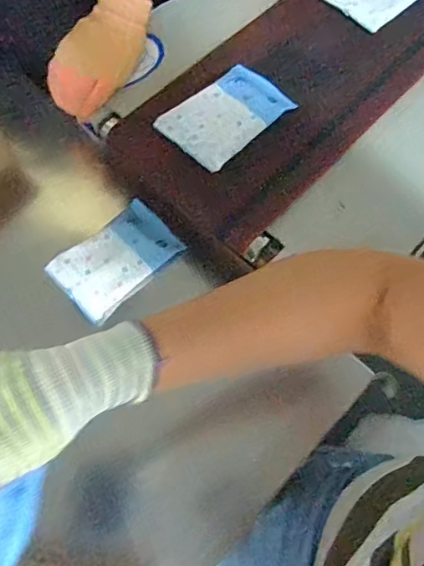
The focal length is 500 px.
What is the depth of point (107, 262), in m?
0.538
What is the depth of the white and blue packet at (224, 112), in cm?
53.0
